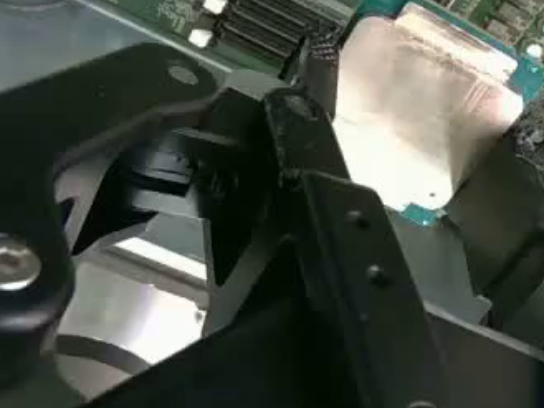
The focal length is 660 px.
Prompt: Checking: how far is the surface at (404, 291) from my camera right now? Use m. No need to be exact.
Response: 0.08 meters.

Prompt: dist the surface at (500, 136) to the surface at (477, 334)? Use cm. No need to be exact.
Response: 7 centimeters.

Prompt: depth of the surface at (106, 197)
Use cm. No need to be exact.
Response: 10 centimeters.

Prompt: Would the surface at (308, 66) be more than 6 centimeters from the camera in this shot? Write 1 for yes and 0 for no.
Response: 1

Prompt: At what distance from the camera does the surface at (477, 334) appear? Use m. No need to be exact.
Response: 0.09 meters.

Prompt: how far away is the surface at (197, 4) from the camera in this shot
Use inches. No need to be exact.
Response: 13 inches.

